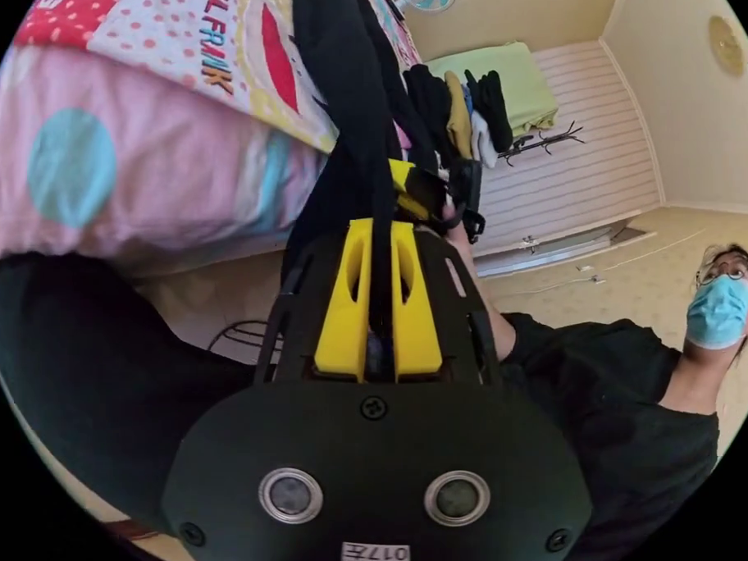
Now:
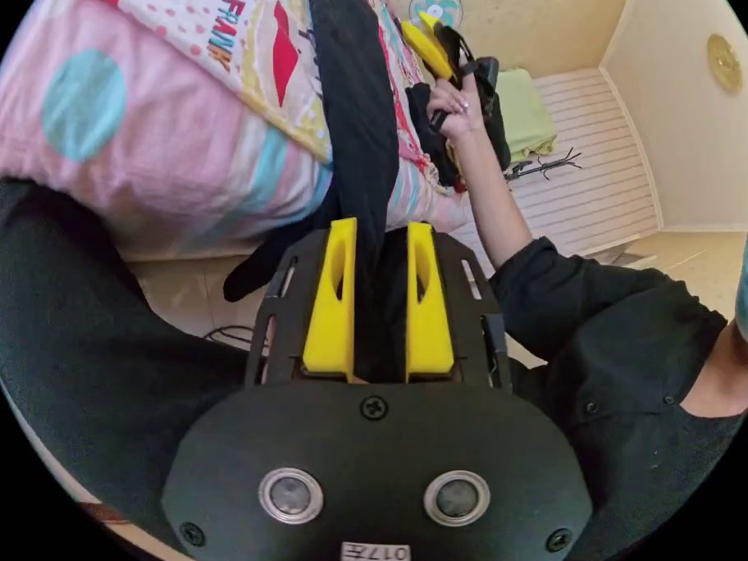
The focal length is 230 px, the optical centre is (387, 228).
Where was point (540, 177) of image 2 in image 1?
[541, 151]
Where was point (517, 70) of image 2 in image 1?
[515, 43]
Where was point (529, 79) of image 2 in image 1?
[528, 53]
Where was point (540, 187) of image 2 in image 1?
[542, 161]
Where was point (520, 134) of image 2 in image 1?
[520, 108]
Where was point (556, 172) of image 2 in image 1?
[558, 146]
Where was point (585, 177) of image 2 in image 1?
[586, 151]
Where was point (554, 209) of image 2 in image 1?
[556, 184]
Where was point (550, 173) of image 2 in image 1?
[552, 147]
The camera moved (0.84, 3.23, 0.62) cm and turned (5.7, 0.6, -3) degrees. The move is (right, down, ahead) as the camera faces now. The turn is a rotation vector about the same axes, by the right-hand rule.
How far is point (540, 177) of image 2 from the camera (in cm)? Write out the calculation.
In image 1: (541, 151)
Lens distortion: too large to triangulate
Depth by eye ≈ 205.4 cm
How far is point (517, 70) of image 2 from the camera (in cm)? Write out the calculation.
In image 1: (515, 43)
Lens distortion: too large to triangulate
Depth by eye ≈ 184.1 cm
